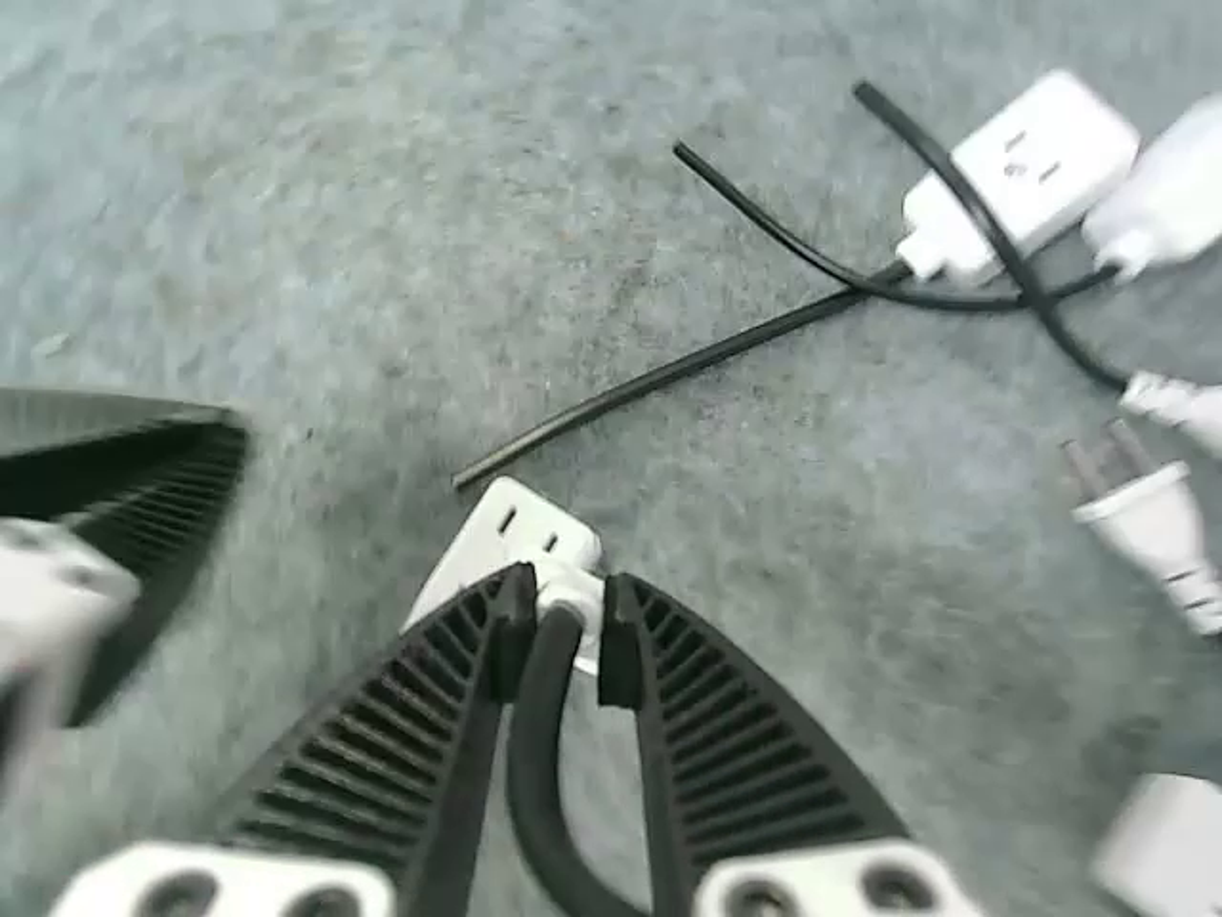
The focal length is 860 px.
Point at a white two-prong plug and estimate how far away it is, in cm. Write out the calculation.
Position in the image: (1148, 516)
Edges: (1124, 557), (1189, 489)
Size in the image = sqrt((1189 - 1124)^2 + (557 - 489)^2) = 94 px
Actual size: about 2.1 cm
Distance = focal length * actual size / size in the image = 860 * 2.1 / 94 = 19.2 cm
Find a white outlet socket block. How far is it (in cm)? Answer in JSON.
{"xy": [516, 526], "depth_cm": 20.6}
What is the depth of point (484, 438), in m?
0.233
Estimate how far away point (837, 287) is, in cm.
23.5
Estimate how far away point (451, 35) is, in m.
0.265
